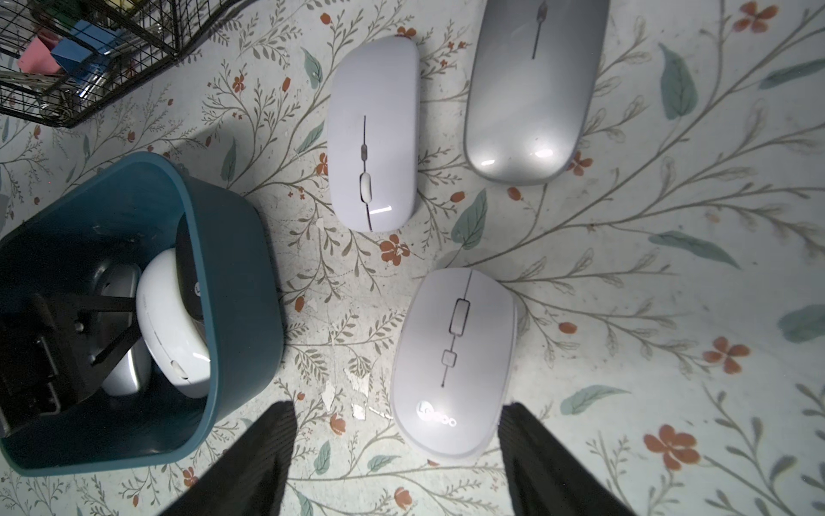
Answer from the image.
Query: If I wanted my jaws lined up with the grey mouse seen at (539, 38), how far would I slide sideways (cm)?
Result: 6.4cm right
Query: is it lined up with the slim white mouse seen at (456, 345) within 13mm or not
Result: no
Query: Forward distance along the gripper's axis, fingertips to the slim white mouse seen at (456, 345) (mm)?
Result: 48mm
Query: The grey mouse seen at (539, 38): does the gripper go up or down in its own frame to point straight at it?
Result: up
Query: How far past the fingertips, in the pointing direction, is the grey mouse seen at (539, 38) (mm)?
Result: 102mm
